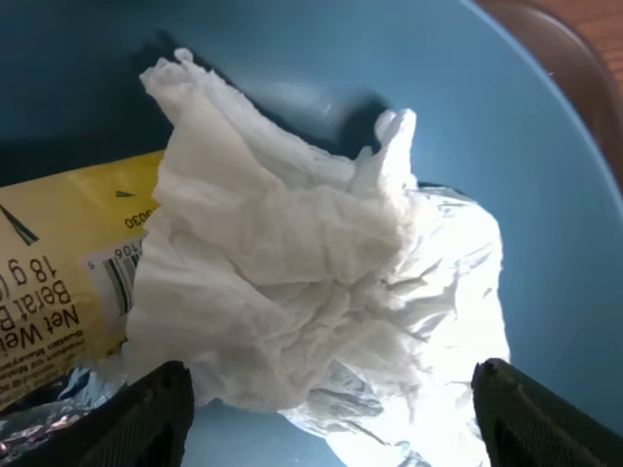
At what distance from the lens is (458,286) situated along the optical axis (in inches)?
4.75

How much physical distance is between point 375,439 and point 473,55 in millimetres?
111

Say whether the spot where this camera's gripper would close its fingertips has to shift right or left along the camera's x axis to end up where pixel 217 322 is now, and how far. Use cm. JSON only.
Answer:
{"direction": "left", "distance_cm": 2.4}

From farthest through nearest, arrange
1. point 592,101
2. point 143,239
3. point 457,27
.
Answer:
point 592,101 > point 457,27 > point 143,239

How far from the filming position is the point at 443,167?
5.16 inches

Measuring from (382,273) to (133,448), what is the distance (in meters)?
0.07

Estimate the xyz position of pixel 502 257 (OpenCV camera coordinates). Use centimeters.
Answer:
(6.0, 0.8, 13.0)

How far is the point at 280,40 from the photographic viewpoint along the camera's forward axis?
0.12 meters

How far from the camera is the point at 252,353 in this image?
9.7cm

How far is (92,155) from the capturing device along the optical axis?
119mm

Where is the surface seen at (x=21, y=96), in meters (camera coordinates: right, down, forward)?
(-0.070, -0.033, 0.104)

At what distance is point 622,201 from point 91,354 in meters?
0.13

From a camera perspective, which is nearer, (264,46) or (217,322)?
(217,322)

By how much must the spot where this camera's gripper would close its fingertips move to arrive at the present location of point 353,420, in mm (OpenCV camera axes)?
(9, 19, 23)

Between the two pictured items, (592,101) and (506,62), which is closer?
(506,62)

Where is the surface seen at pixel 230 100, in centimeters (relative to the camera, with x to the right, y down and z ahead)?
(-1.9, -3.2, 10.2)

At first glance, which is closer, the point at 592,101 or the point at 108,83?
the point at 108,83

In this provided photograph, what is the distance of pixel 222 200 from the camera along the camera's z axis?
0.10 m

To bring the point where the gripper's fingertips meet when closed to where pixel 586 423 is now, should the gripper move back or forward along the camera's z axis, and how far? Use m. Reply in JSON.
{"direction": "back", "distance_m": 0.037}

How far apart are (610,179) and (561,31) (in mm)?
106

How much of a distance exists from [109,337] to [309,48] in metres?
0.09

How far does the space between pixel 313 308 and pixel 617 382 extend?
8.5 cm

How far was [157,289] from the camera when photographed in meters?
0.09

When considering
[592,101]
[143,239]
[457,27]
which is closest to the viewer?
[143,239]

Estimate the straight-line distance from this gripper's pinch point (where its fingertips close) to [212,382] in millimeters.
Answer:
26

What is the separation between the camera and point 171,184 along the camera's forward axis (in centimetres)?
9.1

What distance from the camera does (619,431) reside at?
0.350ft
